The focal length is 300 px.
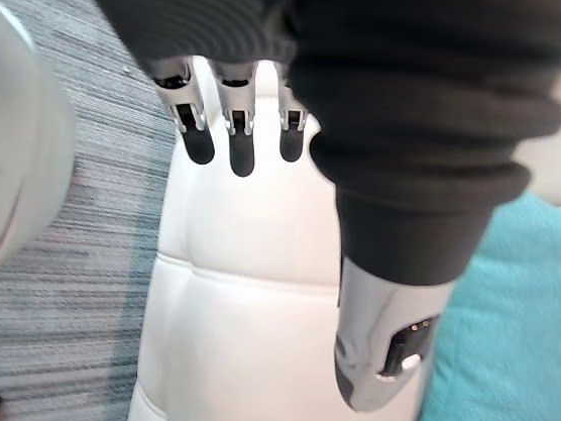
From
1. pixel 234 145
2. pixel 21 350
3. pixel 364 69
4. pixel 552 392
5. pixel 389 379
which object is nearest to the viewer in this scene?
pixel 364 69

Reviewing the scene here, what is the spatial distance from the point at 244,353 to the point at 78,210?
42.3 cm

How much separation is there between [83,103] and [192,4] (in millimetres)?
614

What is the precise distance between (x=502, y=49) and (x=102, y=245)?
62.6 centimetres

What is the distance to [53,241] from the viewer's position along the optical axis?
520 mm

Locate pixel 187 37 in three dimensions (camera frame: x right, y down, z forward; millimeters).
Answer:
(-21, -38, 71)

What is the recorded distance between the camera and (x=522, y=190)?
5.5 centimetres

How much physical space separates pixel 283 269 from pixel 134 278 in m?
0.408

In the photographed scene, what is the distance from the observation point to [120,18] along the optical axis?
0.066 m

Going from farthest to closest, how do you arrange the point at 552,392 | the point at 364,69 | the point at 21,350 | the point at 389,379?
the point at 21,350
the point at 552,392
the point at 389,379
the point at 364,69

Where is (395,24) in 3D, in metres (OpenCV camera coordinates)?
(0.017, -0.028, 0.046)

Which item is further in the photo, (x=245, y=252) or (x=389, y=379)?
(x=245, y=252)

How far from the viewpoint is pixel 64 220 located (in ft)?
1.740

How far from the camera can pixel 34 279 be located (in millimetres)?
501

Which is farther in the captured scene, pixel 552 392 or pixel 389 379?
pixel 552 392

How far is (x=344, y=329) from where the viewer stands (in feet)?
0.249

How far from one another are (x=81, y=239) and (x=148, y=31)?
1.884 feet

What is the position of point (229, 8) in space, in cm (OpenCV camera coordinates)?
(-0.9, -3.7, 5.9)

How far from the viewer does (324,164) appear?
0.062 m

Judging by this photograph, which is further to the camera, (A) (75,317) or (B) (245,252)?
(A) (75,317)

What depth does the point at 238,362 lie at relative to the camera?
11.67 inches

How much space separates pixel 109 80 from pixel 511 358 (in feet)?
2.431

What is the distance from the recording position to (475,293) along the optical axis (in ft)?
1.138
